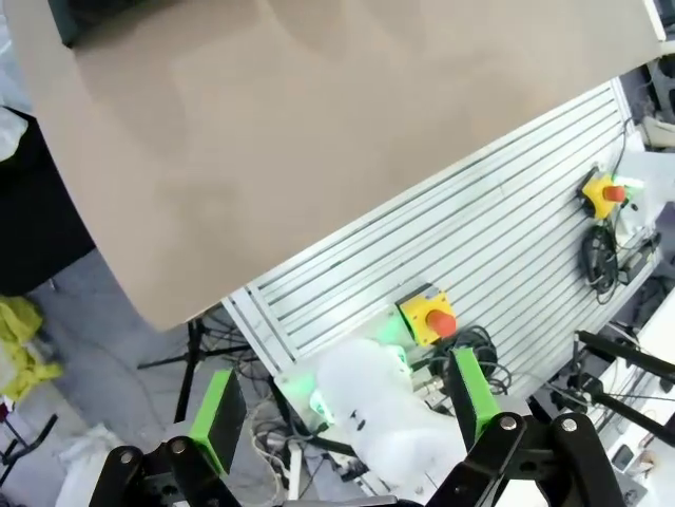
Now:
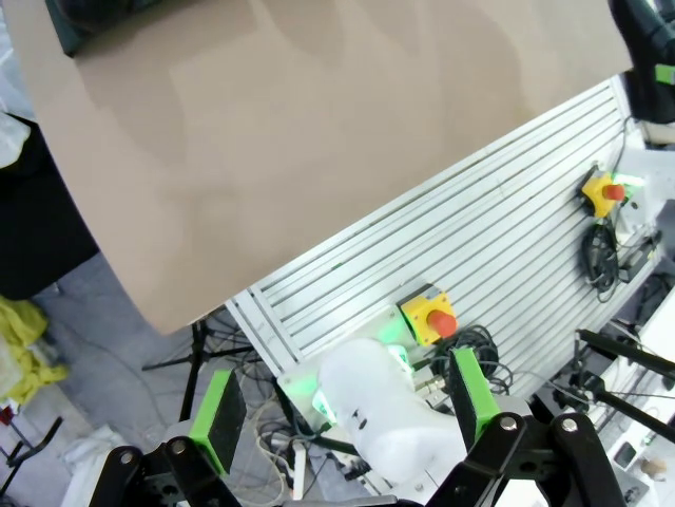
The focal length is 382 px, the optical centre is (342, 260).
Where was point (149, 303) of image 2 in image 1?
[145, 300]
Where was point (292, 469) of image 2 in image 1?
[288, 469]
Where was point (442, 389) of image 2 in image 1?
[440, 389]
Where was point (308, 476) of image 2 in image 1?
[304, 477]
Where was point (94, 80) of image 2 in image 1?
[92, 73]
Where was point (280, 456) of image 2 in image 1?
[275, 456]
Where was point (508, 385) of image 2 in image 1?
[507, 385]
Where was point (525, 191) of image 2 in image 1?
[526, 191]
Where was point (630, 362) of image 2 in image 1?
[628, 364]
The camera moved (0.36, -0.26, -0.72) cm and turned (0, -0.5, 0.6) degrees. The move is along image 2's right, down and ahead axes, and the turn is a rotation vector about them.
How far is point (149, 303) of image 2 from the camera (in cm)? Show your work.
Match in image 1: (145, 300)
Lens distortion: too large to triangulate
Depth ≈ 41.8 cm
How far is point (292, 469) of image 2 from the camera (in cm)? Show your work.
Match in image 1: (288, 469)
Lens distortion: too large to triangulate
Depth ≈ 151.1 cm
